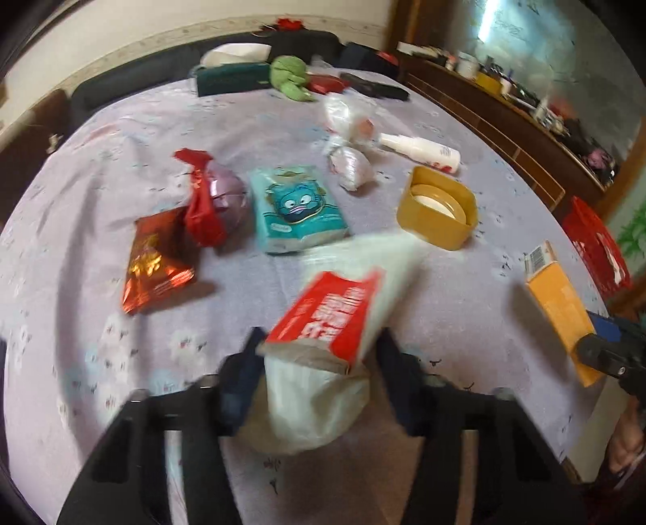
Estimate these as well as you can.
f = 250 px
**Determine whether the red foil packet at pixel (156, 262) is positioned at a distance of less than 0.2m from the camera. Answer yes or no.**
yes

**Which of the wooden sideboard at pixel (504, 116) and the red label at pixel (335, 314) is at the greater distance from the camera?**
the wooden sideboard

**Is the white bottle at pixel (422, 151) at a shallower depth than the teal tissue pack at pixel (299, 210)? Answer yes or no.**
no

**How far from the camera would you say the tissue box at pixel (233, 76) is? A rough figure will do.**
33cm

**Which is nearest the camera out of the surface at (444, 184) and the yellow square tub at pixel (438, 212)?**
the yellow square tub at pixel (438, 212)

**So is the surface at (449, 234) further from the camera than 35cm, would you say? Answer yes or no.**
no

